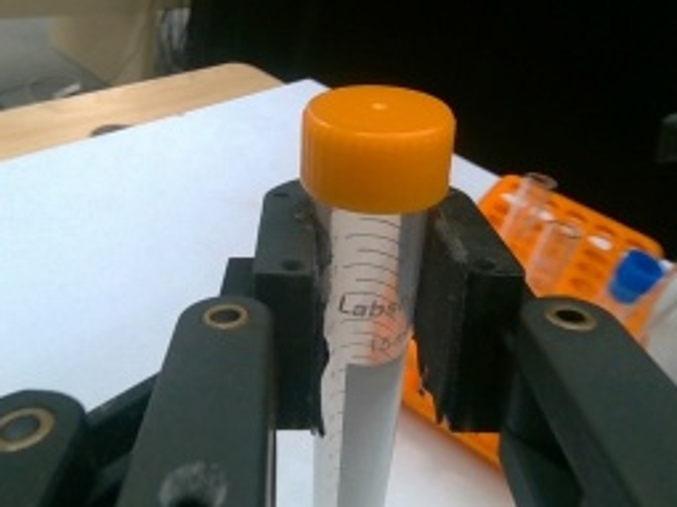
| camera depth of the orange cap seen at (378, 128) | 3.3 in |
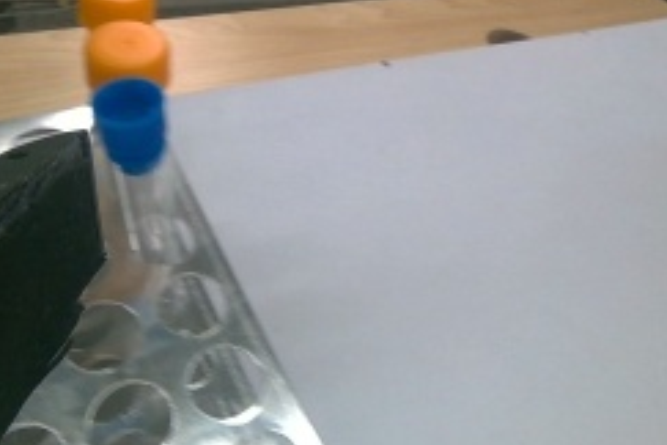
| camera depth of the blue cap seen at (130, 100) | 5.6 in |
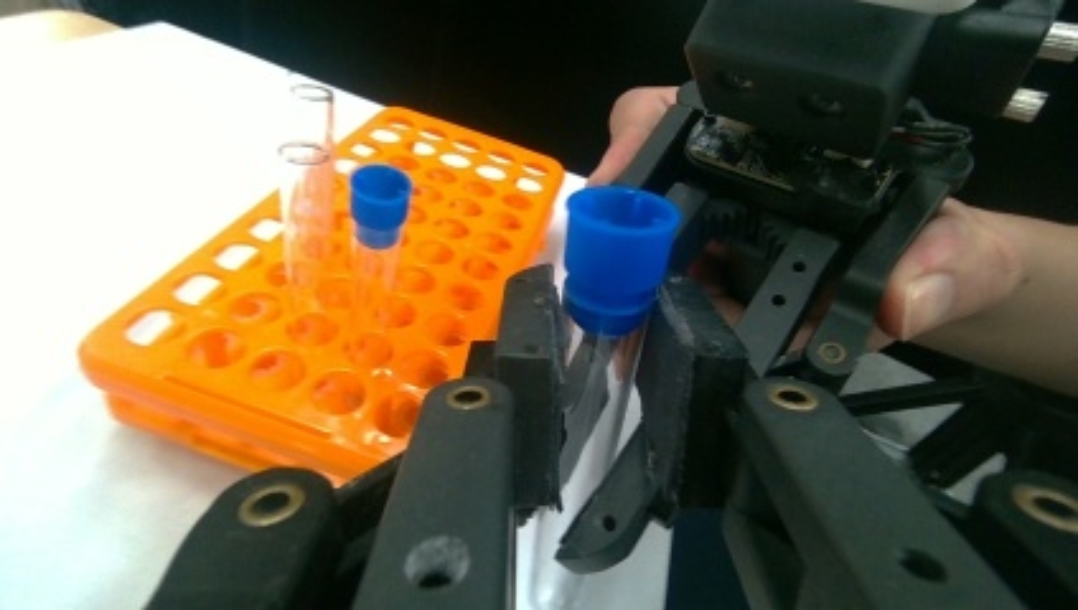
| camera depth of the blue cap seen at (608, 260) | 3.5 in |
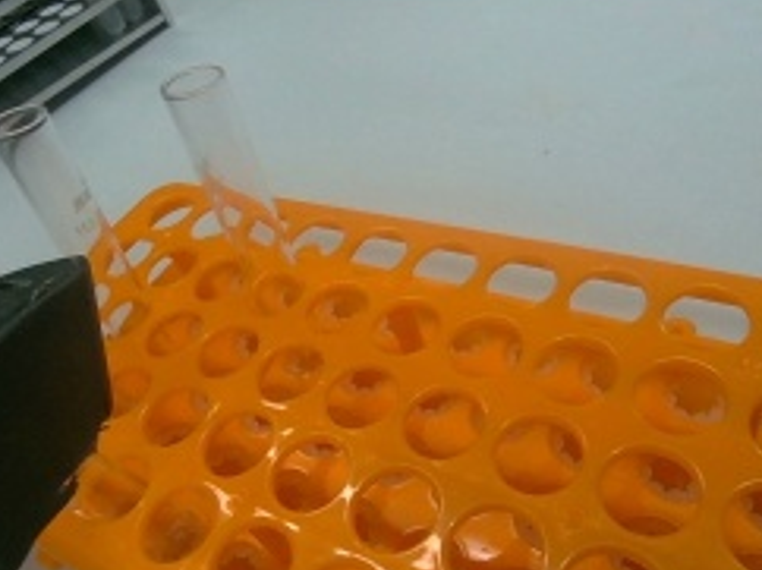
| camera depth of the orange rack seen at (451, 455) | 5.9 in |
